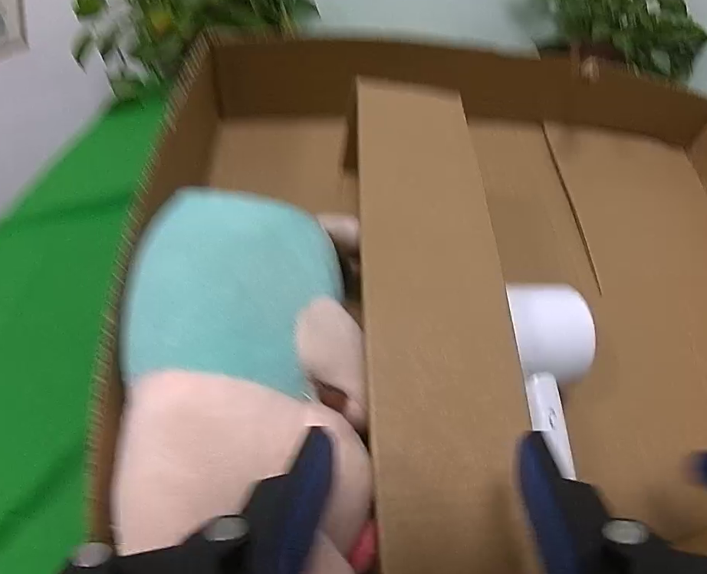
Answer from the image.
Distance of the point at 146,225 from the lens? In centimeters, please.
21.8 cm
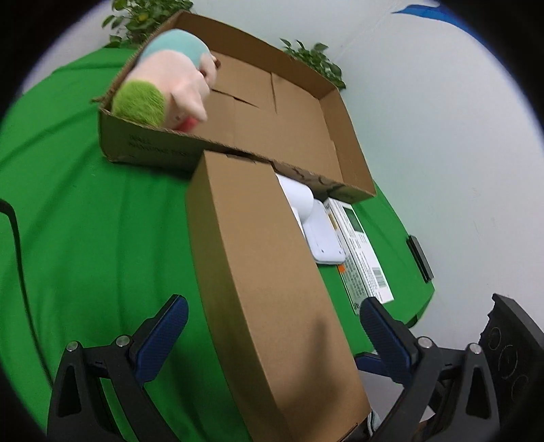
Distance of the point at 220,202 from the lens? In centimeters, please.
15.6 cm
